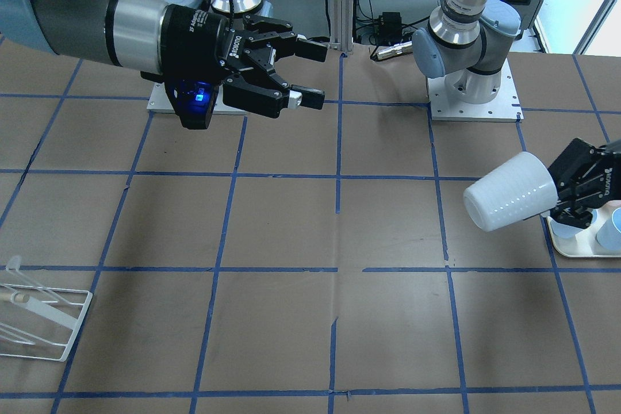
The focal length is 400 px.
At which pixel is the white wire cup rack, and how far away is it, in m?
(36, 321), 0.769 m
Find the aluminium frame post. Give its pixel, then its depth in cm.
(341, 38), 116.0 cm
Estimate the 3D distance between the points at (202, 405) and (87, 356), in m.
0.239
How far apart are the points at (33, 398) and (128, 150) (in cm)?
55.3
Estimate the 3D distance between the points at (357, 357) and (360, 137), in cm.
53.8
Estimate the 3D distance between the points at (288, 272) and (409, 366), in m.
0.306
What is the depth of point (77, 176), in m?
0.936
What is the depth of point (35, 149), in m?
0.960
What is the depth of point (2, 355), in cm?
73.3
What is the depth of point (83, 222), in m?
0.875
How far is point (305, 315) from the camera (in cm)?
80.1
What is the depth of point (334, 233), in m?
0.892
